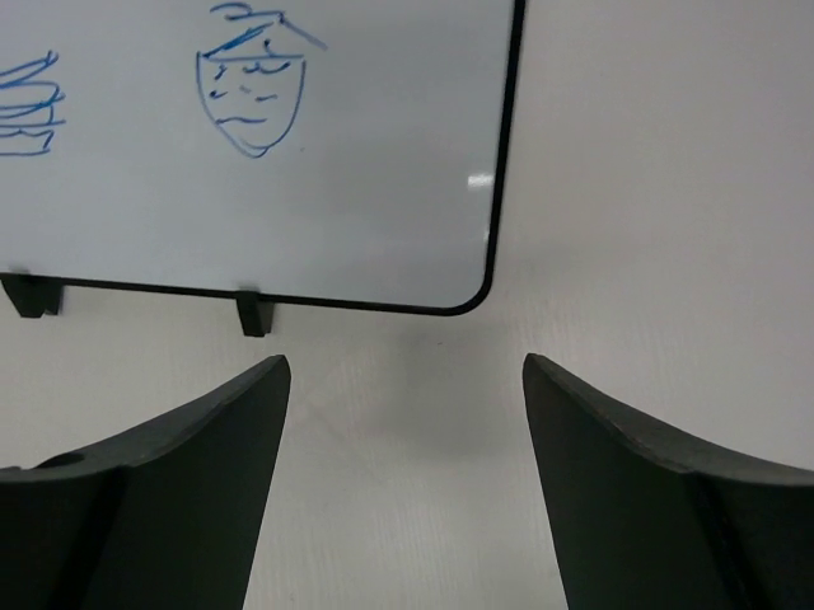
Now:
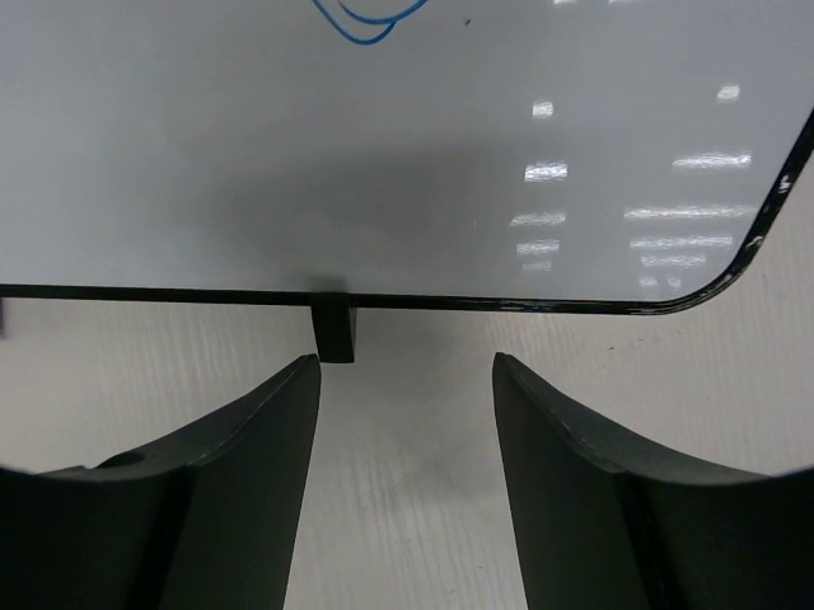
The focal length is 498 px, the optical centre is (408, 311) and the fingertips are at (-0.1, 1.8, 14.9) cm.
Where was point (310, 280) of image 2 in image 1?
[237, 284]
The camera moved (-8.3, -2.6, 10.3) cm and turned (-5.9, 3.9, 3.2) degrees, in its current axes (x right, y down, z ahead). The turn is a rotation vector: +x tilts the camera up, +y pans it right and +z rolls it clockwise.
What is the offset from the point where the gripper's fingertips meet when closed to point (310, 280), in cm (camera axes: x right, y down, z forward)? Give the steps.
Same point in image 1: (237, 284)
Lens distortion: small
With the camera's turn undone = (237, 284) rotated by (5.9, -3.9, -3.2) degrees = (193, 242)
Parallax in x = 193 - 310 = -117 px
Pixels from centre = 193 - 408 = -215 px
Depth = (focal length * move right - pixels from centre * move ahead) / parallax = (498 * (-8.3) - (-215) * 10.3) / (-117) = (-4133.4 - (-2214.5)) / (-117) = -1918.9 / (-117) = 16.4 cm
Right of the camera = (x - centre x) * depth / focal length = (310 - 408) * 16.4 / 498 = -3.2 cm
Down from the camera = (y - centre y) * depth / focal length = (280 - 311) * 16.4 / 498 = -1.0 cm
Offset = (right, down, depth) - fingertips = (-3.2, -1.0, 16.4) - (-0.1, 1.8, 14.9) = (-3.1, -2.8, 1.5) cm
Between the fingers? no
